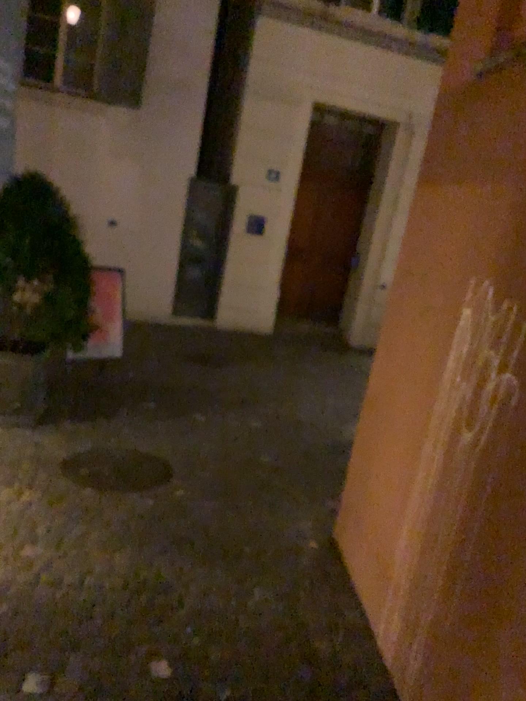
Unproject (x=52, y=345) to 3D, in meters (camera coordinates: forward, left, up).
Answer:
(4.39, 1.56, -0.02)

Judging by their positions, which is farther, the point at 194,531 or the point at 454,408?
the point at 194,531

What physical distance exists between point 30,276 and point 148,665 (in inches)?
112

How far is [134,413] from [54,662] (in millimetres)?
2810

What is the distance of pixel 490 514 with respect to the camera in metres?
1.89

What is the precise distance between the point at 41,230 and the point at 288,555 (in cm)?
277

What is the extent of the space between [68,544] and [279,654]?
3.93 feet

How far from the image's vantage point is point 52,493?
11.4ft

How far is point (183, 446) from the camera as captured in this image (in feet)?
15.0

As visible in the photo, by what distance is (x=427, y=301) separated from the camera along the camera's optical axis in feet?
8.85

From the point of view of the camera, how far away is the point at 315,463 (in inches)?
185

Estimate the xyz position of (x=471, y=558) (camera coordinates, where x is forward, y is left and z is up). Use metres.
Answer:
(1.97, -0.69, -0.72)

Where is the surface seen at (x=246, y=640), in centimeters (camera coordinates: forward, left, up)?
(256, 7, -129)

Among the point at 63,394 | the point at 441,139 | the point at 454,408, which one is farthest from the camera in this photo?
the point at 63,394

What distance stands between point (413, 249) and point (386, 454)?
1024mm

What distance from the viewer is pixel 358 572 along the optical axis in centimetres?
299

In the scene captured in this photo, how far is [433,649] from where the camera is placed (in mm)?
2139

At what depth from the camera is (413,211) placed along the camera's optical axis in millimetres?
2977

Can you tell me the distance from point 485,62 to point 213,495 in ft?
9.32

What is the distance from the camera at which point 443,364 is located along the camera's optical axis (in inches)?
94.3

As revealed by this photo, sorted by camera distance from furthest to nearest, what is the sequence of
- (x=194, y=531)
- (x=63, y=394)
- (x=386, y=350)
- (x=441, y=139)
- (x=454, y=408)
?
1. (x=63, y=394)
2. (x=194, y=531)
3. (x=386, y=350)
4. (x=441, y=139)
5. (x=454, y=408)

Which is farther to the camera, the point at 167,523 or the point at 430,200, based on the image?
the point at 167,523

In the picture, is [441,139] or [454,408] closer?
[454,408]
